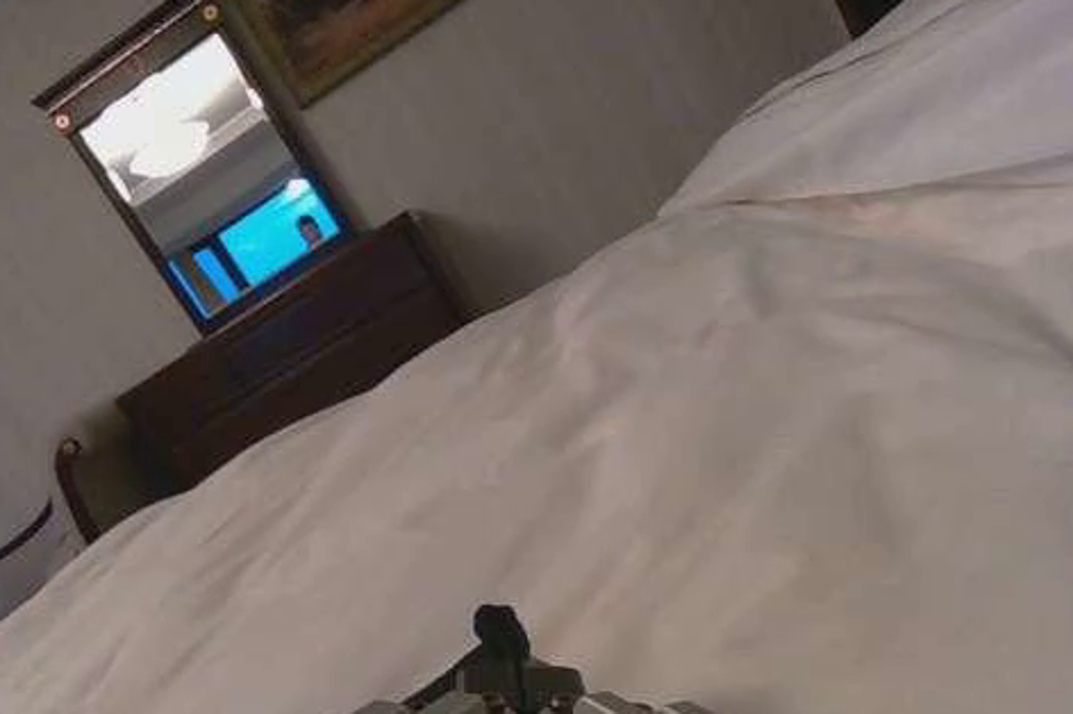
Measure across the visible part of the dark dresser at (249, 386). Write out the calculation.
Physical size ≈ 116.3 cm
Endpoints: (146, 456), (434, 261)
Apparent size = √((434 − 146)² + (456 − 261)²) = 348 px
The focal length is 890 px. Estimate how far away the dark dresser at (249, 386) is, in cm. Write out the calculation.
Distance = focal length × physical size / apparent size = 890 × 116.3 / 348 = 297.4 cm
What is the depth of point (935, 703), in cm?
19.6
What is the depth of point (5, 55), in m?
3.089
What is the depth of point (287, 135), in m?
3.124
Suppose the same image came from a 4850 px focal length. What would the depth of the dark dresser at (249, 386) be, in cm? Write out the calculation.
Distance = focal length × physical size / apparent size = 4850 × 116.3 / 348 = 1620.8 cm
